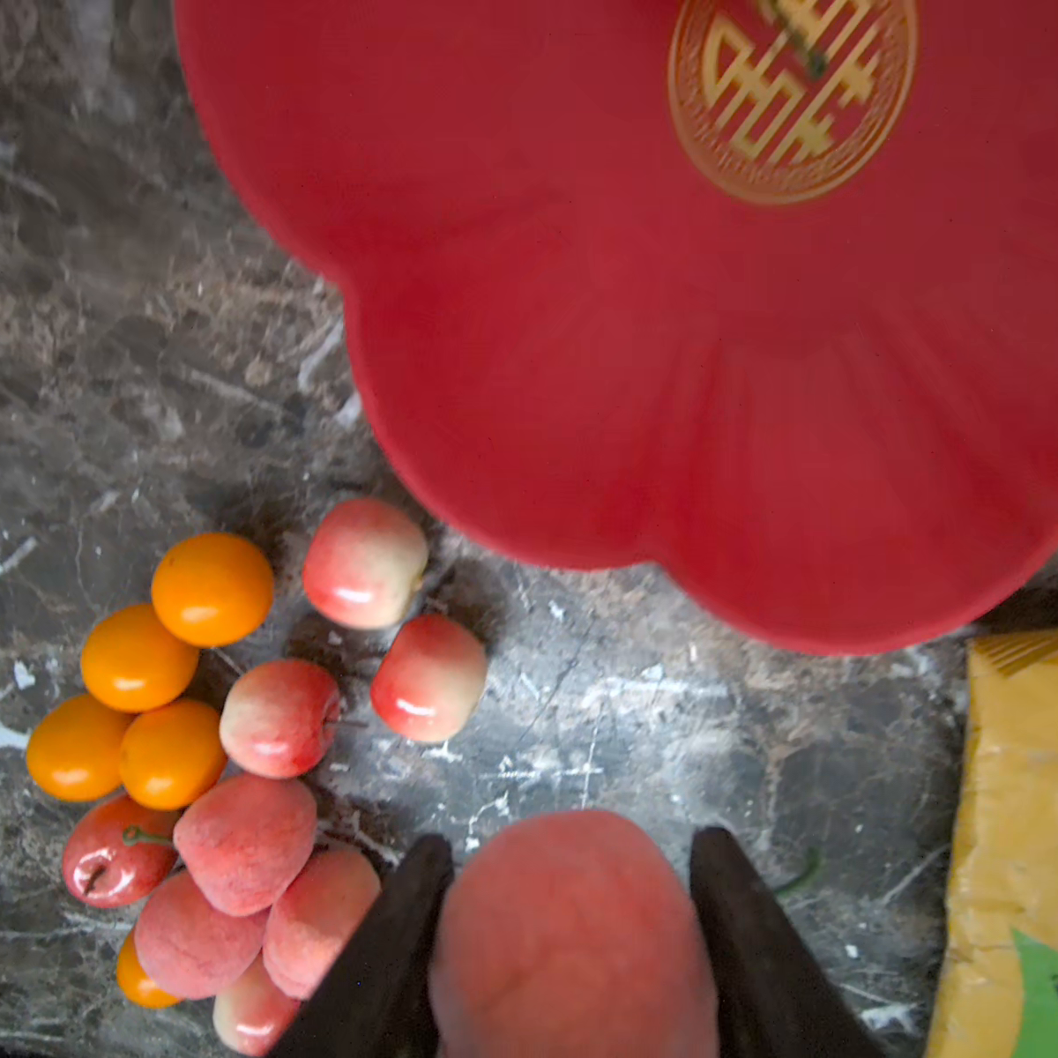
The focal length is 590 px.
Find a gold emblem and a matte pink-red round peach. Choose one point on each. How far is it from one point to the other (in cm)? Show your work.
Gold emblem: pixel (790, 75), depth ≈ 15.1 cm
Matte pink-red round peach: pixel (325, 901), depth ≈ 19.9 cm
Gap in the image plane ≈ 26.4 cm
Depth gap = 19.9 - 15.1 = 4.8 cm
Distance = √(gap in the image plane² + depth gap²) = √(26.4² + 4.8²) = 26.8 cm
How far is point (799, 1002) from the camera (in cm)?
6.2
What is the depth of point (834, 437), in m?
0.155
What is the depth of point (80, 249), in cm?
18.4
